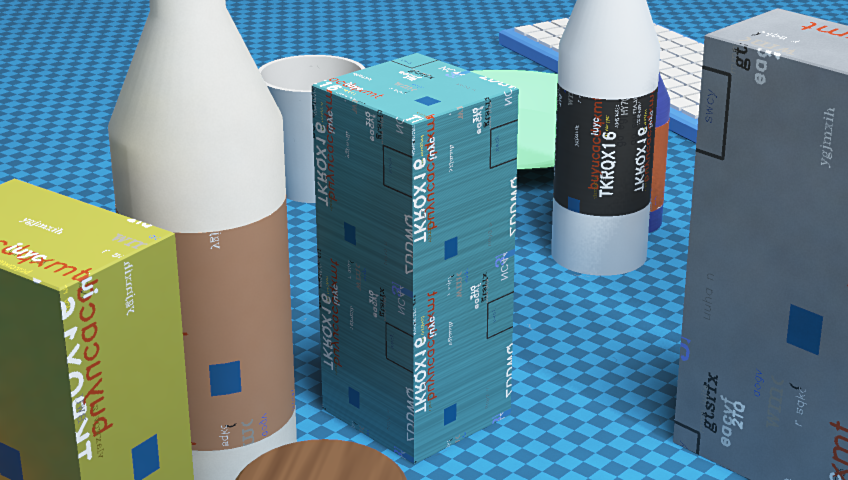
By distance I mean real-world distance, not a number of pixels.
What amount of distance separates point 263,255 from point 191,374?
63 millimetres

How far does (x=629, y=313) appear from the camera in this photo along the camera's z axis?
0.92 metres

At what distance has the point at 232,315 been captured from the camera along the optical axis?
0.69 meters

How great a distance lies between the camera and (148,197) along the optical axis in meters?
0.67

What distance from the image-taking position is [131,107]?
2.178 feet

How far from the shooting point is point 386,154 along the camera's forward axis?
0.72 m

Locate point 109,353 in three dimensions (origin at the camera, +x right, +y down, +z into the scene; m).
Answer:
(-0.122, 0.044, 0.609)

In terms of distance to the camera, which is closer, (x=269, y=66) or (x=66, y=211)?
(x=66, y=211)

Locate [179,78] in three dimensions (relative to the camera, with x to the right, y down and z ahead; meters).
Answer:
(-0.102, -0.067, 0.654)

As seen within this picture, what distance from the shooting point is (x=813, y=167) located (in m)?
0.68

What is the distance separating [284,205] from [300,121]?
13.22 inches

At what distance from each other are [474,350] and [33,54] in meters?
0.70

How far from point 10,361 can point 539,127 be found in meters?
0.63

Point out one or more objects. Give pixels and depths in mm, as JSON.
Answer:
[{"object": "box", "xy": [416, 250], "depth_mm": 728}]

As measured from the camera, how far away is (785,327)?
720 mm

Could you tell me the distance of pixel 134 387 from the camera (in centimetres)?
62.6

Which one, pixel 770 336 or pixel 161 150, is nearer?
pixel 161 150

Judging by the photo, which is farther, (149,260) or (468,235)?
(468,235)
